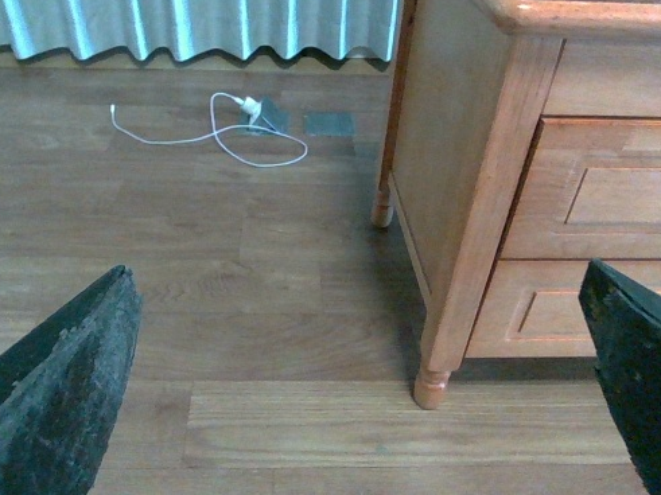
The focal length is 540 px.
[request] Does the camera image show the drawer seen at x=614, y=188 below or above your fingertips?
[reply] The drawer seen at x=614, y=188 appears above the fingertips in the camera image.
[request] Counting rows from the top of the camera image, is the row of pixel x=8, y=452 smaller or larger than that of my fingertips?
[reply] The row number is larger for pixel x=8, y=452.
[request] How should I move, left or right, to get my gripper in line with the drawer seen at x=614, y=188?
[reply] For the drawer seen at x=614, y=188, it's right.
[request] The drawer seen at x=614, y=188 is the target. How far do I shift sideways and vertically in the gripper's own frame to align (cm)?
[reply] Move 25.9 cm to the right and 16.8 cm down.
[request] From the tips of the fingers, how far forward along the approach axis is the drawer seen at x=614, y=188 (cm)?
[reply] 31.2 cm in the pointing direction.
